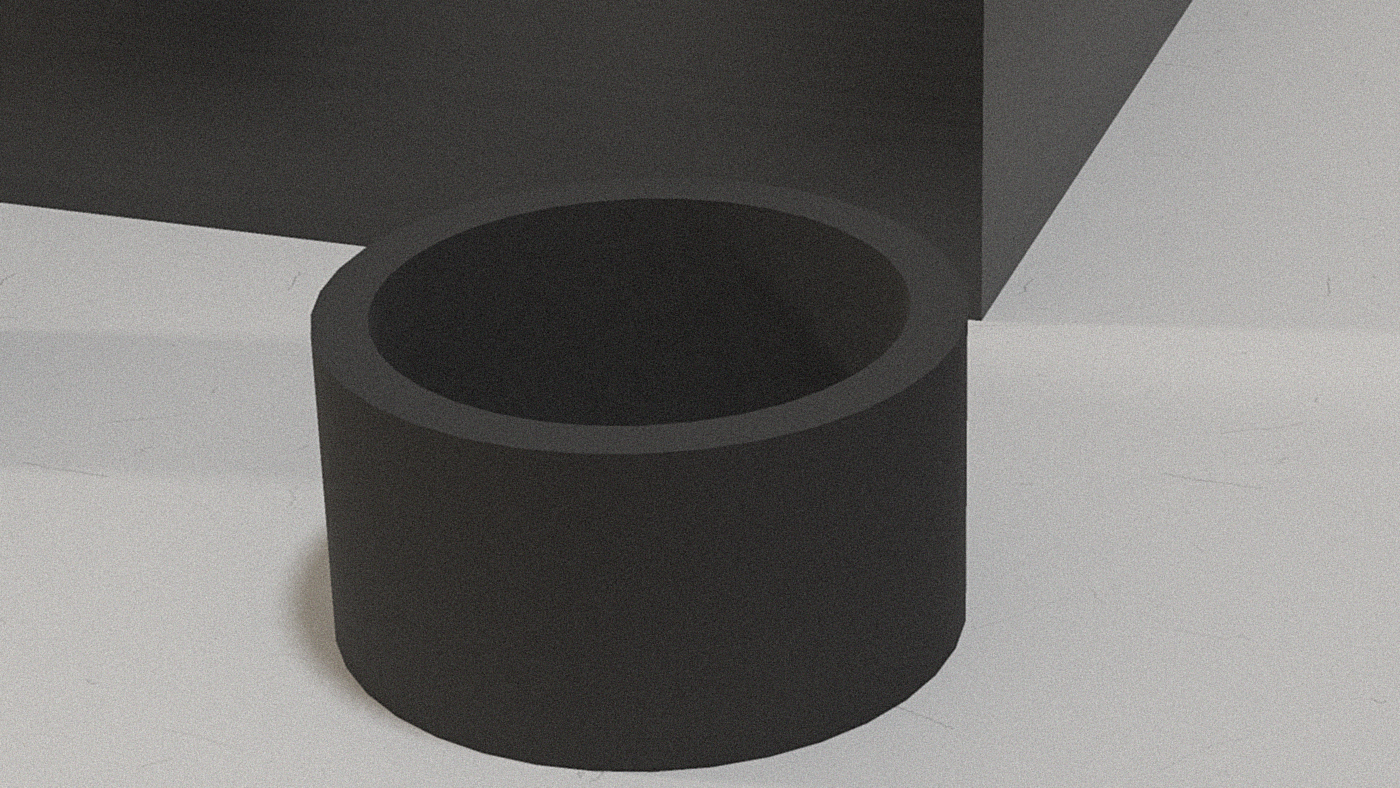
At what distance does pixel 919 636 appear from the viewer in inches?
19.50

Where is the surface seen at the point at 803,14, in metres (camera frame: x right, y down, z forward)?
(0.017, -0.063, 0.594)

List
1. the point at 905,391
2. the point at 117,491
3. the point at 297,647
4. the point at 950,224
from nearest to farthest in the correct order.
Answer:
the point at 905,391, the point at 297,647, the point at 117,491, the point at 950,224

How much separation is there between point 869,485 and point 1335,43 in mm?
279

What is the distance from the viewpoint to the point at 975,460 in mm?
561

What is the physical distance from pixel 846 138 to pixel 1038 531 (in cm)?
9.2

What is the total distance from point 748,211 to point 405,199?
11.9 centimetres

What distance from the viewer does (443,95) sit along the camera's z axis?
0.624 meters

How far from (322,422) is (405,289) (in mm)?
32

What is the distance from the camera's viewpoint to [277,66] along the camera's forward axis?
0.633 m

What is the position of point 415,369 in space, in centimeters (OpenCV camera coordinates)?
(-4.2, -0.4, 52.6)

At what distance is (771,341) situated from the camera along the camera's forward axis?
541mm

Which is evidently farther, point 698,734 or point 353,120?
point 353,120

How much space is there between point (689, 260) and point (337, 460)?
75mm

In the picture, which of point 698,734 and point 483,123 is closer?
point 698,734

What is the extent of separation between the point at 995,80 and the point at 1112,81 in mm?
91

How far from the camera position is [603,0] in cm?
60.5

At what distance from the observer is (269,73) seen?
2.080ft

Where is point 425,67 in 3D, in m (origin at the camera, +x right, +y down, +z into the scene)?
(-0.048, -0.057, 0.623)

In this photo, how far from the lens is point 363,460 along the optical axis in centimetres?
48.2

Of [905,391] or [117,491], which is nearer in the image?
[905,391]

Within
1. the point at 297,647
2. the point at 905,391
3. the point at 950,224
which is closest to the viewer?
the point at 905,391

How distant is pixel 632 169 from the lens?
0.617 metres
